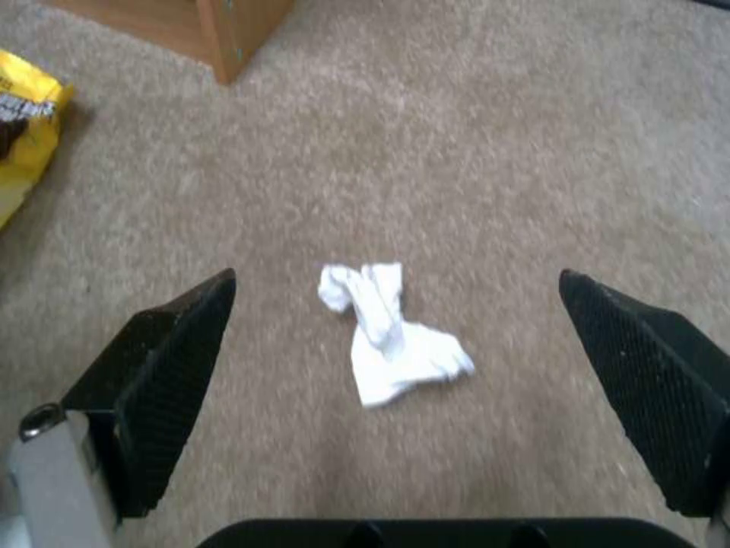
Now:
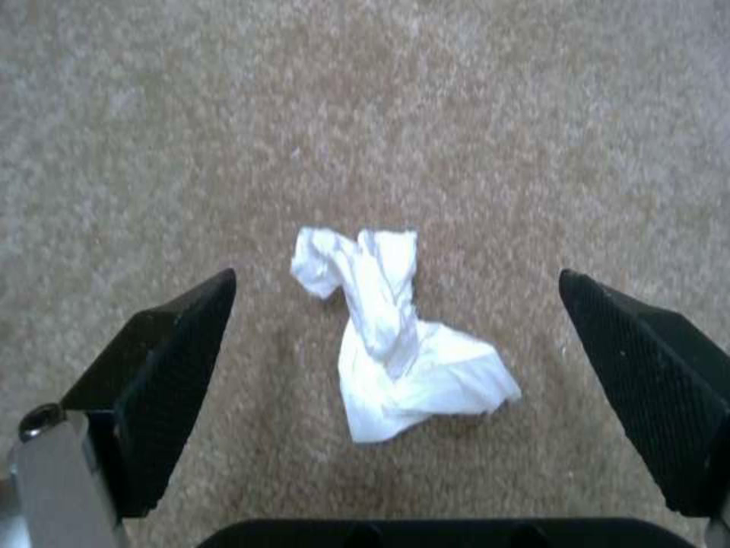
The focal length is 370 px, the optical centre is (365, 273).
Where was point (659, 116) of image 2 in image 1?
[592, 160]
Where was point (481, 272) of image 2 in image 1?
[451, 287]
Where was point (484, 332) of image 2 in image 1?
[453, 329]
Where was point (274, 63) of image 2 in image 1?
[296, 143]
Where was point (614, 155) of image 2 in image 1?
[554, 194]
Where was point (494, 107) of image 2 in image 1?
[463, 163]
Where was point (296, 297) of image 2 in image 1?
[320, 313]
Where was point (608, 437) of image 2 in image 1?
[542, 398]
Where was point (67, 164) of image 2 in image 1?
[156, 230]
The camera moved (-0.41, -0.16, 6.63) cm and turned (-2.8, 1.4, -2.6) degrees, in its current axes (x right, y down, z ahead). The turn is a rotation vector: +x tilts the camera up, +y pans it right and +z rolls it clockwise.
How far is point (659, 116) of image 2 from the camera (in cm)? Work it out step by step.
In image 1: (592, 160)
Lens distortion: small, but non-square pixels can throw off triangulation
Depth by eye ≈ 21.4 cm
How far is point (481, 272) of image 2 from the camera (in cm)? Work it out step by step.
In image 1: (451, 287)
Lens distortion: small
Corrected for the turn = (451, 287) rotated by (2.8, -1.4, 2.6) degrees = (441, 273)
Shift in x = 441 - 481 = -40 px
Pixels from centre = 441 - 365 = 76 px
Depth = (focal length · move right - pixels from centre · move ahead) / shift = (370 · (-0.41) - 76 · 6.63) / (-40) = (-151.7 - 503.88) / (-40) = -655.58 / (-40) = 16.4 cm
